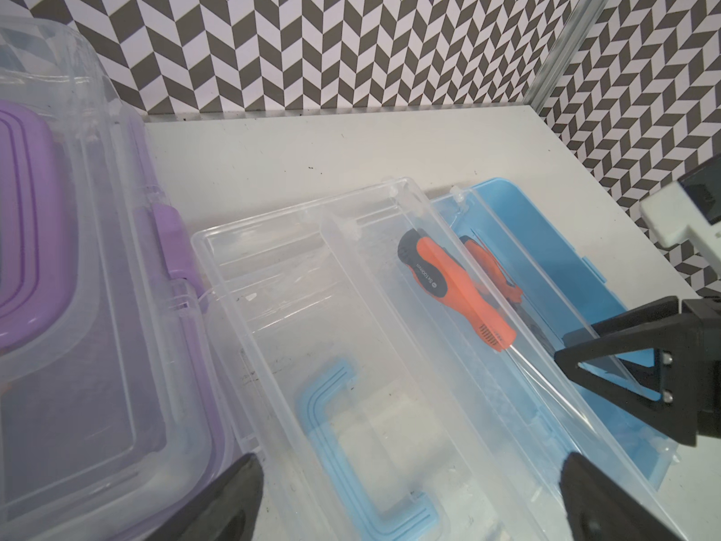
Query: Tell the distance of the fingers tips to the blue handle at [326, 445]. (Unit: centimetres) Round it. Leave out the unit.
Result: 16
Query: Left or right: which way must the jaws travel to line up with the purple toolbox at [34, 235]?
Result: left
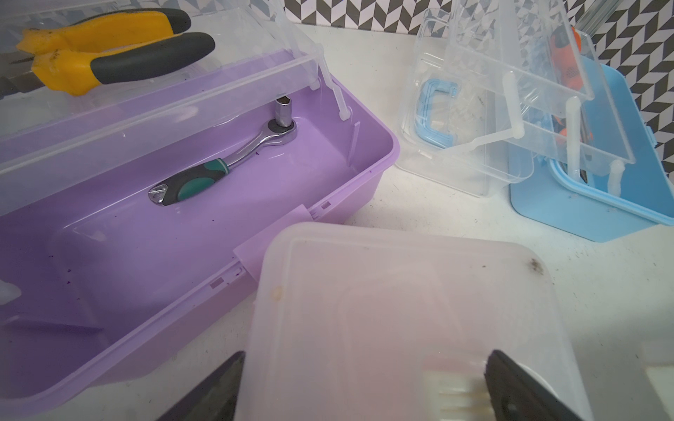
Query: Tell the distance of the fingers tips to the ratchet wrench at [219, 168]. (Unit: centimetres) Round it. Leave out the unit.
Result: 21
